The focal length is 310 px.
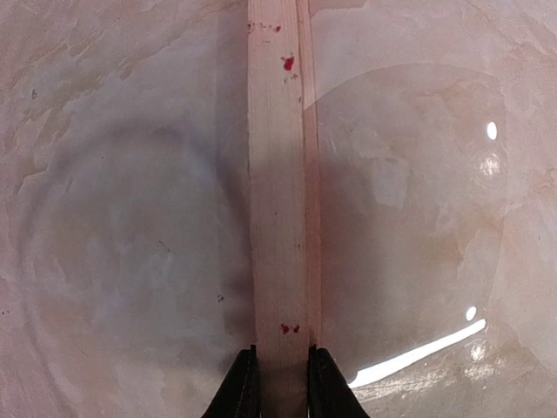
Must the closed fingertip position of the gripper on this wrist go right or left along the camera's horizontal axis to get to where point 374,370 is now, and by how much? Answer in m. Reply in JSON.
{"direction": "right", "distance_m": 0.035}

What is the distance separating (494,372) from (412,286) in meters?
0.064

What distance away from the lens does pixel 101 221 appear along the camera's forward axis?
0.108 metres

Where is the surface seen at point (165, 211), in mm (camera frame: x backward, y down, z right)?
(-105, 1, -41)

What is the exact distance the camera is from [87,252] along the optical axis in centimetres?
10.9

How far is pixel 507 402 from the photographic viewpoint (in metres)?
0.097

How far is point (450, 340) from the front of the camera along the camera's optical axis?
99mm

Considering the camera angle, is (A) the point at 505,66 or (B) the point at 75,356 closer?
(A) the point at 505,66

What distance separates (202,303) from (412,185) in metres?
0.085

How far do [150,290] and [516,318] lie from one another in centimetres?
14.8

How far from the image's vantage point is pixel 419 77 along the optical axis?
0.096m

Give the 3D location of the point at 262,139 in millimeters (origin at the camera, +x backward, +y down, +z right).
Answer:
(-86, -20, -5)

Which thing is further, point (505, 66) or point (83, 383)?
point (83, 383)

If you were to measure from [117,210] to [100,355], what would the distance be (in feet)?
0.222

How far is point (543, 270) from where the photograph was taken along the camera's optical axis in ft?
0.308

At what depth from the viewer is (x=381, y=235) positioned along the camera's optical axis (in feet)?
0.326

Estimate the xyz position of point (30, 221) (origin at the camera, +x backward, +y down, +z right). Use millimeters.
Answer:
(-111, 6, -116)

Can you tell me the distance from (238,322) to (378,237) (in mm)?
57

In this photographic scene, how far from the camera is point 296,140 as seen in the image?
86 mm

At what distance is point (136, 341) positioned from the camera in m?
0.109

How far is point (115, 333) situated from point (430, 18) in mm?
181

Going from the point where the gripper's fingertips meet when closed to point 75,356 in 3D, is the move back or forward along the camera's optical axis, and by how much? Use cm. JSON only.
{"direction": "forward", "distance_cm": 1.8}

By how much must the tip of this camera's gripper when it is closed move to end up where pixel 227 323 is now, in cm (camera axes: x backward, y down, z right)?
(-1.1, -1.0, -2.0)

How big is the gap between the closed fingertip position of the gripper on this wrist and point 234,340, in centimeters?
2.1
